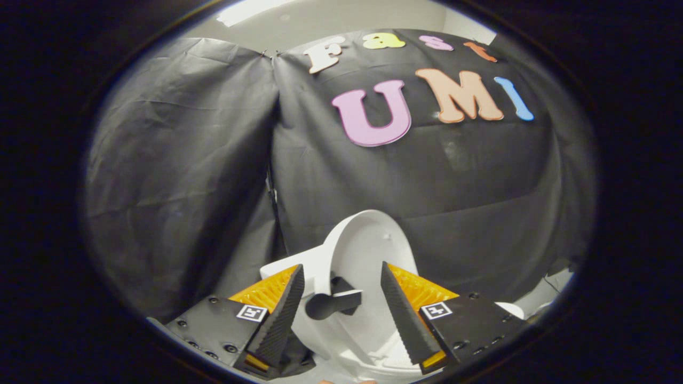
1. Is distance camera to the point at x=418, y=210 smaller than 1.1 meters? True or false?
true
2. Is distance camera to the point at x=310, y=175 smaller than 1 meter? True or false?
true
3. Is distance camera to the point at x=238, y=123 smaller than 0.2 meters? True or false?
false
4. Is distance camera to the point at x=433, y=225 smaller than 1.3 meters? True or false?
true
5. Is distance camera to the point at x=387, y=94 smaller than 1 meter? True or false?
true
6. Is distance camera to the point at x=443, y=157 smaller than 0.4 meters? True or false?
false
